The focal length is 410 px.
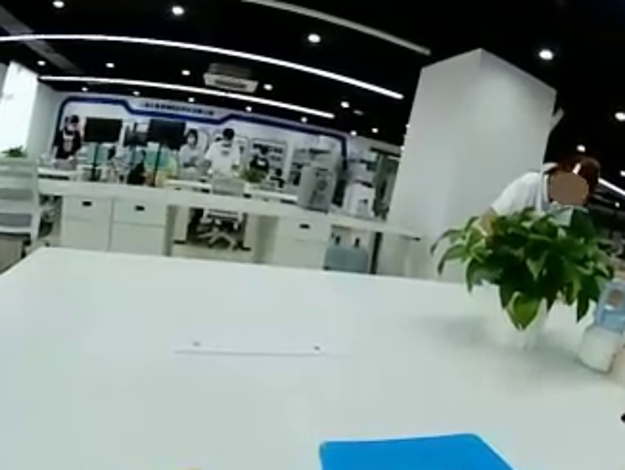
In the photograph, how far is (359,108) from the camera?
17.784ft

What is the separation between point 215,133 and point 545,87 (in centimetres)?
411.7

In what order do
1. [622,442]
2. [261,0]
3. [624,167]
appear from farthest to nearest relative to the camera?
[624,167], [261,0], [622,442]

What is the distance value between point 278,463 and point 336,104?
5.49 m

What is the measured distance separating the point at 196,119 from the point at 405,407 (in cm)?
544.6

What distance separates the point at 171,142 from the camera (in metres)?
4.80

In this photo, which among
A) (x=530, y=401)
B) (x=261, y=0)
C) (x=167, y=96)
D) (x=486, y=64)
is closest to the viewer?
(x=530, y=401)

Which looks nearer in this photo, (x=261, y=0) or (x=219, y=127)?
(x=261, y=0)

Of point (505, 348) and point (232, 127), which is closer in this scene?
point (505, 348)

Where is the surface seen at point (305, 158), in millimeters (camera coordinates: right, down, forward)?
(-119, -1070, 5637)

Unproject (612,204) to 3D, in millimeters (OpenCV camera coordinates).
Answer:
(3608, -486, 3968)

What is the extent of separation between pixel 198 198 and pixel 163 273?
1.95m

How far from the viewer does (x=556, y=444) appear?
0.41 m

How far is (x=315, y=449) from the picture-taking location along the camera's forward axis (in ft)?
1.26

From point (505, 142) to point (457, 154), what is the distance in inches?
17.84

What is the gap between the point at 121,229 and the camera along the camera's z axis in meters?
2.37

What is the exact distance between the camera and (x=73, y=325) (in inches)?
22.43

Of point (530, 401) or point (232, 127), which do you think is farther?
point (232, 127)

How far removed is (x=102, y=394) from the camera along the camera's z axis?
41.3 centimetres

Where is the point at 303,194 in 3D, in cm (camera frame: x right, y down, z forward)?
(-7.7, -33.1, 335.0)

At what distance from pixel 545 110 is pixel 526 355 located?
2950 mm

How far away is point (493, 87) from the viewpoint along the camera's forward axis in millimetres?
2774

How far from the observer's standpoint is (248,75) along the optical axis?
16.571 feet
